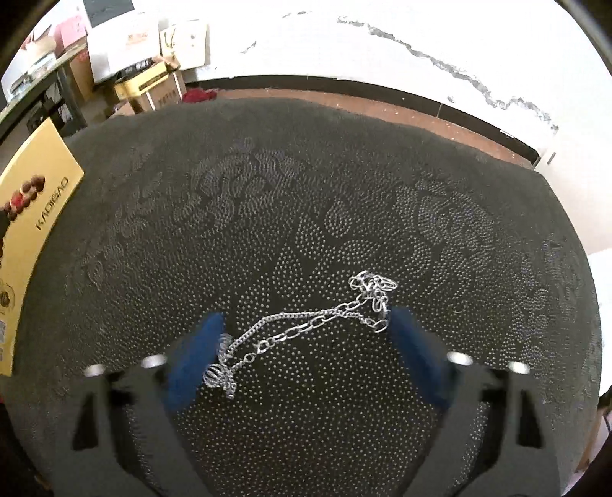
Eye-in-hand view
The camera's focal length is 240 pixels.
1. Pixel (330, 85) or pixel (248, 296), farther from camera?
Farther: pixel (330, 85)
2. Say which is more distant from the camera: pixel (309, 58) or pixel (280, 443).
My answer is pixel (309, 58).
3. Which object has the greater depth, pixel (361, 263) or pixel (403, 115)?
pixel (403, 115)
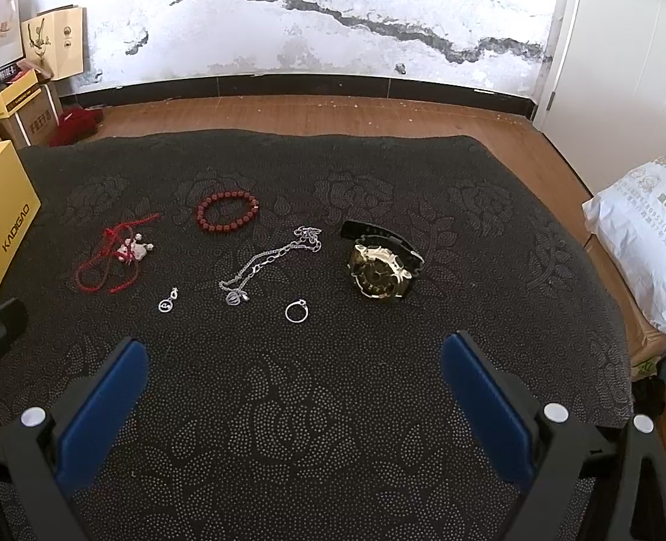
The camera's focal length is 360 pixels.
4. Pixel (599, 163) or pixel (156, 427), farther from camera?
Farther: pixel (599, 163)
5. Say which is more distant from the camera: pixel (496, 227) or pixel (338, 479).
My answer is pixel (496, 227).
6. Which object has the greater depth, pixel (162, 238) or pixel (9, 120)?
pixel (9, 120)
